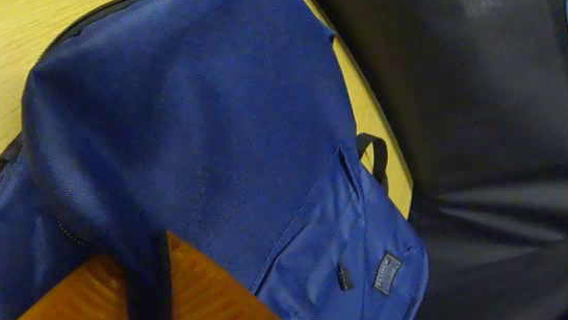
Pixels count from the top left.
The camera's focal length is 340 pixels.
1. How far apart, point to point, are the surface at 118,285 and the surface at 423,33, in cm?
44.4
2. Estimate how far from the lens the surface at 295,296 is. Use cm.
23.6
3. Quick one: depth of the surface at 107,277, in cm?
9.8
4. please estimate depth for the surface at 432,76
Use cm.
43.2
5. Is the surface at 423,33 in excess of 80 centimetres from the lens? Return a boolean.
false
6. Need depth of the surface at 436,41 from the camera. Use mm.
388
